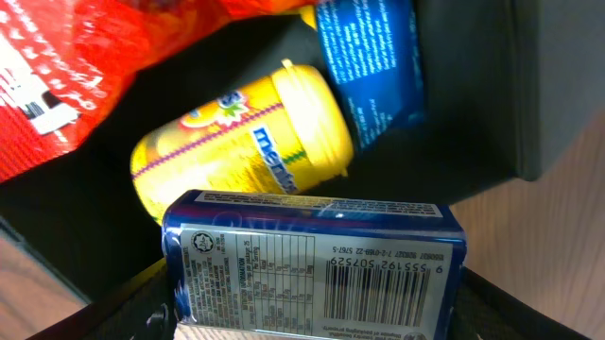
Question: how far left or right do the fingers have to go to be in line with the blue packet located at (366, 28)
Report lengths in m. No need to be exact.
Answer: 0.03 metres right or so.

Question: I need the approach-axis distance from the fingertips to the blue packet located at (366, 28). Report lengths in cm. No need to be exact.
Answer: The blue packet located at (366, 28) is 7 centimetres ahead.

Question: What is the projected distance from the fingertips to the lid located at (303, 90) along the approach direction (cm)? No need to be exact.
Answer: 5 centimetres ahead.

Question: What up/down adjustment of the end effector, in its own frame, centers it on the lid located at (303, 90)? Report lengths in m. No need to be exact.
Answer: The up/down move of the end effector in its own frame that lines it up with the lid located at (303, 90) is 0.05 metres up.

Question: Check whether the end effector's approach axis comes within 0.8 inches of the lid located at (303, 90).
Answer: No

